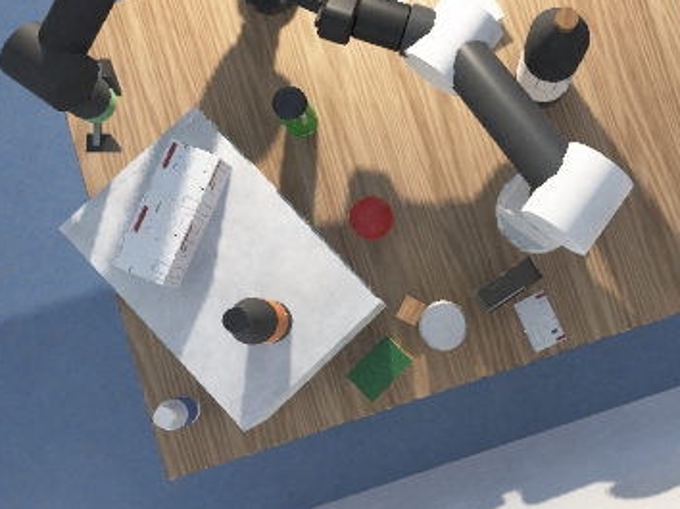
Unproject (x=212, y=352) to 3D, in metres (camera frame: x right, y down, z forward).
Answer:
(-0.179, 0.139, 1.305)

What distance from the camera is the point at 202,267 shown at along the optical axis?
1.317 m

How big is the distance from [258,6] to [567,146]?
0.607 metres

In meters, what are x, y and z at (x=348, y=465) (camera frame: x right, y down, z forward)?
(0.022, 0.488, 2.090)

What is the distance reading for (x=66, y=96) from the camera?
109.8 cm

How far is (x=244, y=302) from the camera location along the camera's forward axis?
3.765 feet

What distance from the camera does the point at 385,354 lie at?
141.5 centimetres

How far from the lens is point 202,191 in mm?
1247

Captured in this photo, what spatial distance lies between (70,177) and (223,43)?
0.849m

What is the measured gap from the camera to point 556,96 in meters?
1.394

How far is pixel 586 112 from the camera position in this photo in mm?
1442

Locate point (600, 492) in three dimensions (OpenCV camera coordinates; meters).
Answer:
(0.382, 0.351, 1.287)

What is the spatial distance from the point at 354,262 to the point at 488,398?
0.758 meters

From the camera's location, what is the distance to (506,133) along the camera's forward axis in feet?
3.866

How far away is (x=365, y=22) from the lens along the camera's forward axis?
4.081ft
